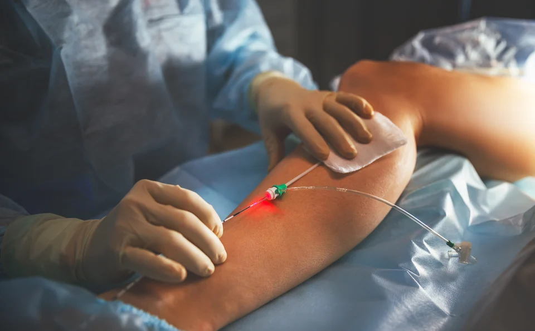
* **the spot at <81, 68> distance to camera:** 0.814 metres
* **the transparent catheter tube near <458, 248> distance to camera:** 0.700 metres
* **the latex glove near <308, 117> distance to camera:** 0.801 metres
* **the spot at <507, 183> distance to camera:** 0.832 metres
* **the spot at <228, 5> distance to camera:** 1.027 metres
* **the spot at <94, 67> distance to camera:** 0.827 metres
